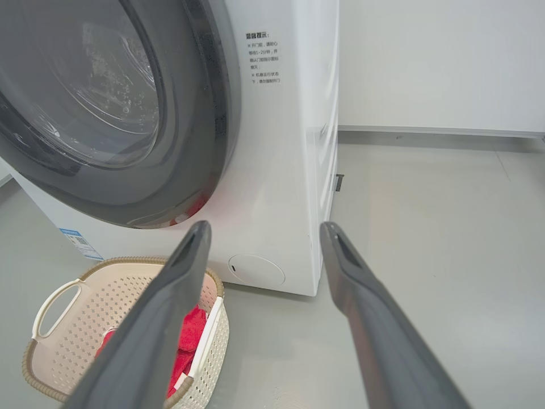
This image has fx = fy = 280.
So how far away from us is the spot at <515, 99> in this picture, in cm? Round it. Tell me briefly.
Around 71 cm.
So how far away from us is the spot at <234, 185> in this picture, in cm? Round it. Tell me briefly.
Around 36 cm.
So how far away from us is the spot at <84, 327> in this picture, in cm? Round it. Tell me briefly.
Around 45 cm.
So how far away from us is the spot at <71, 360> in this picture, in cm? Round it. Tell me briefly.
Around 42 cm.
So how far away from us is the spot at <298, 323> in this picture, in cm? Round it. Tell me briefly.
Around 50 cm.
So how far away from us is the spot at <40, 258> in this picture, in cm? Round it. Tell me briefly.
Around 70 cm.
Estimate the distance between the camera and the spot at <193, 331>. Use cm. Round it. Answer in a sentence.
The camera is 42 cm from the spot at <193, 331>.
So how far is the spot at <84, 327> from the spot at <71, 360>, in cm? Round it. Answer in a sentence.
I get 5 cm.
